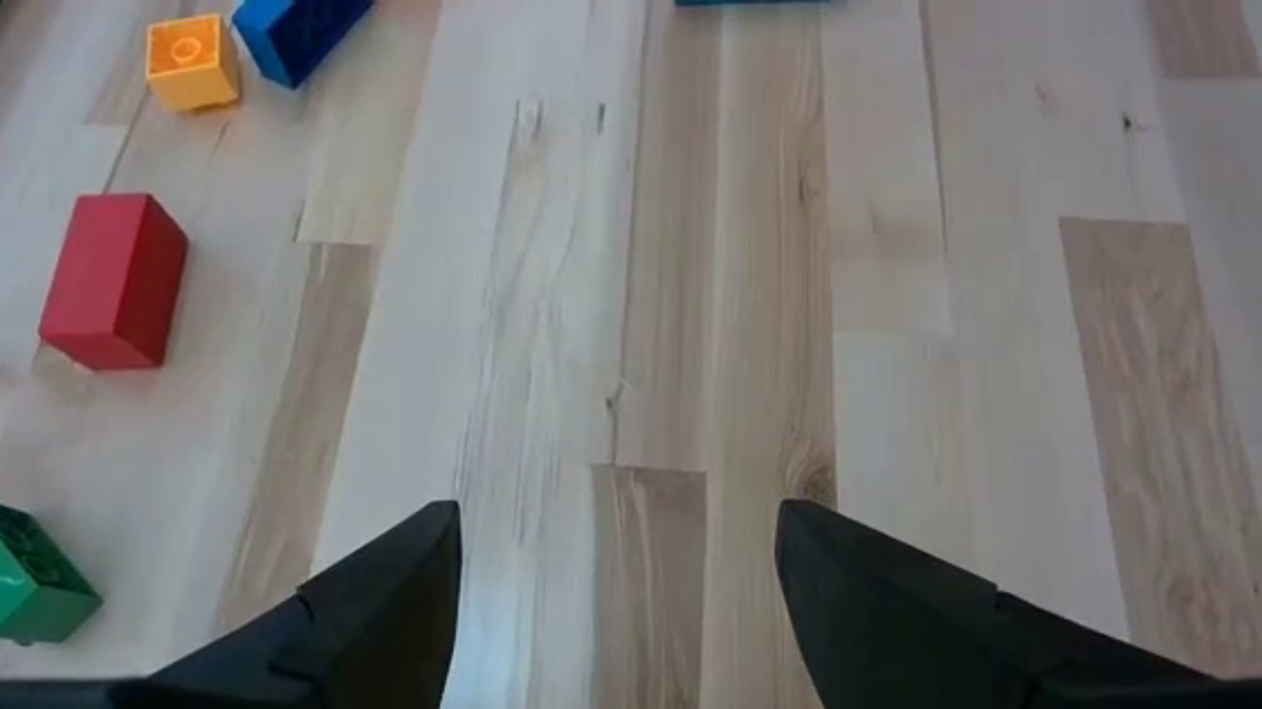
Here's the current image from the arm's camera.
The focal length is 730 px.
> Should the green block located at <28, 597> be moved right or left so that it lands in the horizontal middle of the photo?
right
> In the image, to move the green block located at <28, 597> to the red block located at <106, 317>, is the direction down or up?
up
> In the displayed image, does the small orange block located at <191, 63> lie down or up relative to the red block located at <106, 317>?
up
